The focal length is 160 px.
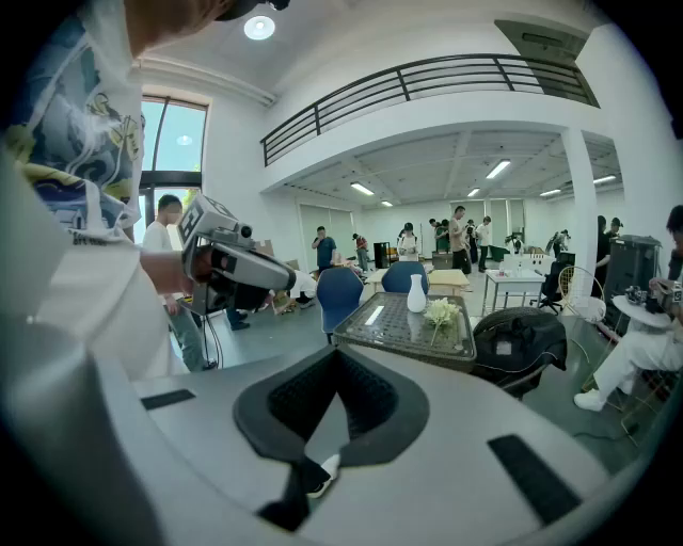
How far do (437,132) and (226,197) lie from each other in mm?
3661

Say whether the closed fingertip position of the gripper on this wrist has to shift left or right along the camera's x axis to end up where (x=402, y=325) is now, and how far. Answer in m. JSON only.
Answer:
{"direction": "right", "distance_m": 0.320}

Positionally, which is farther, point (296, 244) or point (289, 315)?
point (296, 244)

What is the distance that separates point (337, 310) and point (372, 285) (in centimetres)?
101.2

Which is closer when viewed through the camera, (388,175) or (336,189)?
(388,175)

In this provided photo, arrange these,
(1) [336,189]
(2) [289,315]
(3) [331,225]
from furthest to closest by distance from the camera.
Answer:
1. (3) [331,225]
2. (1) [336,189]
3. (2) [289,315]

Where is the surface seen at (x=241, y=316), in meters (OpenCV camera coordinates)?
(-1.699, 0.814, 2.468)

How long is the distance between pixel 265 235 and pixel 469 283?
3.82 m

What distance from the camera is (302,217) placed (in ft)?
14.40

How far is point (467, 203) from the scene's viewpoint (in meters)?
4.72

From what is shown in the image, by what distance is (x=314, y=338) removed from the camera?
1.92m

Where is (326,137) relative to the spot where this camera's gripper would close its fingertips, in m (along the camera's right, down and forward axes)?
(-0.218, -2.164, 2.027)

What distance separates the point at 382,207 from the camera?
5.96 meters

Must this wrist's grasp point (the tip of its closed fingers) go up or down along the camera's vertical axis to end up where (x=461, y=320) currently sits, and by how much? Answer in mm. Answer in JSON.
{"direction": "down", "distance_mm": 203}

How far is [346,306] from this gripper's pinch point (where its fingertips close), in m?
1.46

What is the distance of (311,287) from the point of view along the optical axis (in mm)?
2368

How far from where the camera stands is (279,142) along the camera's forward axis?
277.7 cm

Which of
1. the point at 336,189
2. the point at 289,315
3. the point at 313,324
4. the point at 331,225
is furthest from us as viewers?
the point at 331,225

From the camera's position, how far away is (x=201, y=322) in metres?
2.26

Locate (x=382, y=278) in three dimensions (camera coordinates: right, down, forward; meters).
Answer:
(0.427, 0.097, 1.582)

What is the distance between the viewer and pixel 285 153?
2774 millimetres

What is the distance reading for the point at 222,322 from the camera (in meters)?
2.46

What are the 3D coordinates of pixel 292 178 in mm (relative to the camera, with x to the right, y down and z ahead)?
(-923, -1776, 2838)

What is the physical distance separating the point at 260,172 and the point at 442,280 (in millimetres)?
4119

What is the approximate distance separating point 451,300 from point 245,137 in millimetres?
4579

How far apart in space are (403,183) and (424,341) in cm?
504.6

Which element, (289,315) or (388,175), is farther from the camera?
(388,175)
